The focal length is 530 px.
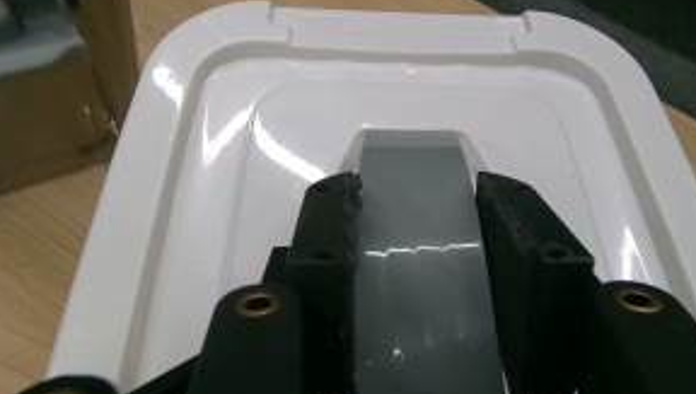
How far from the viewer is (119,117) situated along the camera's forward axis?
9.43 inches

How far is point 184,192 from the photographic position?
0.146 m

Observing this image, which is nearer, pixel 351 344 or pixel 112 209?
pixel 351 344

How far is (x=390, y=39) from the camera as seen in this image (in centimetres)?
18.4

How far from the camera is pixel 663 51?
1441 millimetres

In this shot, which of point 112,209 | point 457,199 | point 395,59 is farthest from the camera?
point 395,59

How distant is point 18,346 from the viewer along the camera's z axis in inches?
8.52

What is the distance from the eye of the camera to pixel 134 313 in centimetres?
11.1

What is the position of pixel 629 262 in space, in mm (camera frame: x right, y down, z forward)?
(83, 19, 151)

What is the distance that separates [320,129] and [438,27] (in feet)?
0.206

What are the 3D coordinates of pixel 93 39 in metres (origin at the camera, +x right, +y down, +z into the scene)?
(-0.090, -0.056, 0.188)

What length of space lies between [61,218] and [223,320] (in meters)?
0.215

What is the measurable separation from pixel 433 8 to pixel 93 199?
257 millimetres

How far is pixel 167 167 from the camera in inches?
5.64

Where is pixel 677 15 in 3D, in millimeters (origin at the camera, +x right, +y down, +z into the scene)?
(1019, -560, 1549)

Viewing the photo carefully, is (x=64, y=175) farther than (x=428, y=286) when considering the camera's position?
Yes

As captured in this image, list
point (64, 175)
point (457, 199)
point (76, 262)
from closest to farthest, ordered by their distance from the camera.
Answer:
point (457, 199)
point (76, 262)
point (64, 175)

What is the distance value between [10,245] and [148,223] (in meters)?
0.150

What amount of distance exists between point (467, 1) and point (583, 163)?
0.822ft

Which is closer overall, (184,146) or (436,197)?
(436,197)

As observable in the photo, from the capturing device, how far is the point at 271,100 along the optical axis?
171mm

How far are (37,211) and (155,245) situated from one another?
0.155 m

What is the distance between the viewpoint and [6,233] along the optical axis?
241mm
